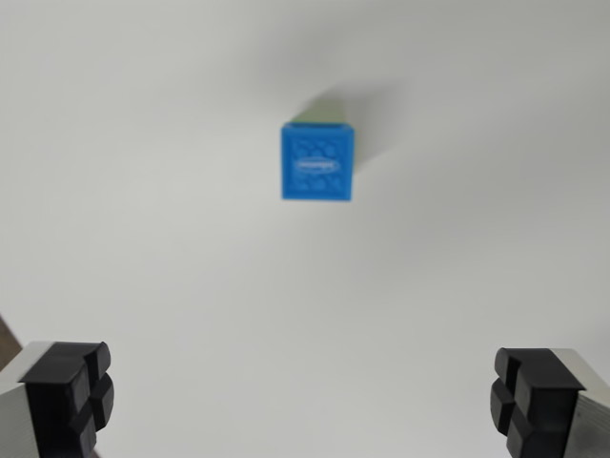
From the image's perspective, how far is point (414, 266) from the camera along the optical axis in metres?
0.491

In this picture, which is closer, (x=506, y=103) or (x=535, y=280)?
(x=506, y=103)

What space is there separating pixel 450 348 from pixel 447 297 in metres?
0.061

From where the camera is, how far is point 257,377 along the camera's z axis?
53.3 cm

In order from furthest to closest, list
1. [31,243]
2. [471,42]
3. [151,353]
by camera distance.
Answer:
[151,353] > [31,243] > [471,42]

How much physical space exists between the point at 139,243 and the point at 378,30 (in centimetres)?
30.5

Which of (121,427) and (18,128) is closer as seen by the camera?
(18,128)

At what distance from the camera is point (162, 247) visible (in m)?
0.488

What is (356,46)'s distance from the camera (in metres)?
0.429

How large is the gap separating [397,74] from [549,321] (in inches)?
11.77

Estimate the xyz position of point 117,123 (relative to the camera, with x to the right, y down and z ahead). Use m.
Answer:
(-0.181, -0.100, 0.451)

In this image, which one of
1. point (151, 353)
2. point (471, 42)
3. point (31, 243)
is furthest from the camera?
point (151, 353)

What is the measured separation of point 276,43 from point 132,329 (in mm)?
327

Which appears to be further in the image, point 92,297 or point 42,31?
point 92,297

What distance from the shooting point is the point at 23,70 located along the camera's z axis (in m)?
0.437

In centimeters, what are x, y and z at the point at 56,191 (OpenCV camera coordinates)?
(-24.8, -3.8, 47.2)

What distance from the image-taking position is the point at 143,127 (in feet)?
1.484

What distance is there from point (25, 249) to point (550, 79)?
52.8 centimetres

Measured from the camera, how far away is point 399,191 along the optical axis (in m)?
0.467

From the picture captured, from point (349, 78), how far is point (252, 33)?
0.094m

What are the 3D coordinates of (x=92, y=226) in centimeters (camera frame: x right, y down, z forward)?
(-21.8, -0.4, 48.3)

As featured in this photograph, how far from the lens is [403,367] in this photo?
0.527 meters

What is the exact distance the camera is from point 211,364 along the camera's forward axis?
1.734 ft
